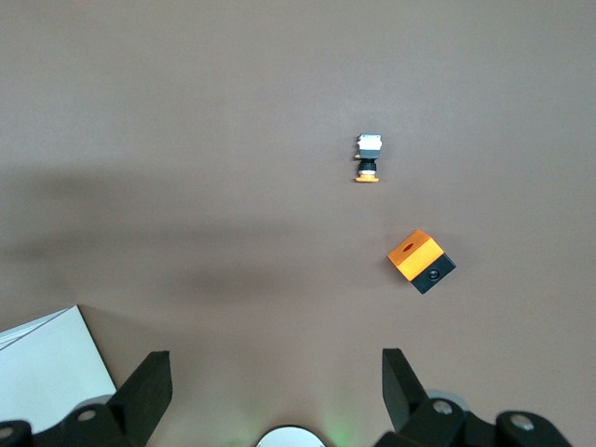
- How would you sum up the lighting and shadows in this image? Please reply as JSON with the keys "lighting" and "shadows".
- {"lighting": "soft and fairly dim", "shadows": "soft, blurry dark patches on the left side"}
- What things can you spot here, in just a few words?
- Orange and black block, small multicolored object, pale angular object, white rounded shape, black gripper fingers
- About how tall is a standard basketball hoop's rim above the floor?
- A standard basketball rim is 10 feet, or about 3.05 meters, above the floor.
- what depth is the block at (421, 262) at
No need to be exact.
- Along the camera's viewing axis, the block at (421, 262) is 22 in out.
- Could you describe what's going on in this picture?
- A plain grayish-brown surface is seen from above, with an orange and black block and a small white, dark and orange object resting on it. Two black gripper fingers reach in from the bottom edge, with a white rounded shape between them. A pale, flat-sided object sits in the lower left corner.
